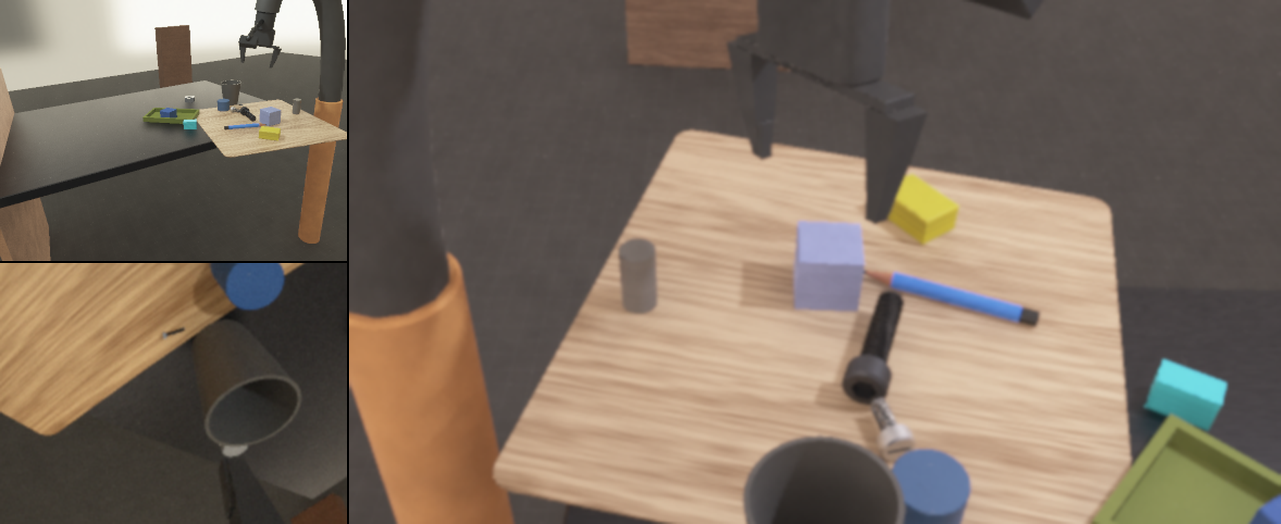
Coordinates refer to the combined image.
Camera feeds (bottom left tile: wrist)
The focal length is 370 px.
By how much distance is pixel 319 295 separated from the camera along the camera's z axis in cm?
32.0

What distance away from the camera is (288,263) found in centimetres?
28.8

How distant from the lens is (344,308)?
33.7cm

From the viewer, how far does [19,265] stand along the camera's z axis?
238mm

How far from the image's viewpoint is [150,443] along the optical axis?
4.839 ft

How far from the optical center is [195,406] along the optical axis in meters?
0.39

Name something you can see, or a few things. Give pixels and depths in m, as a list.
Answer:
- cylinder (246, 271): 0.244 m
- cup (249, 403): 0.324 m

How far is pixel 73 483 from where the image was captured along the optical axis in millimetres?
1567

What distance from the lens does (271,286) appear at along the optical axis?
0.843ft
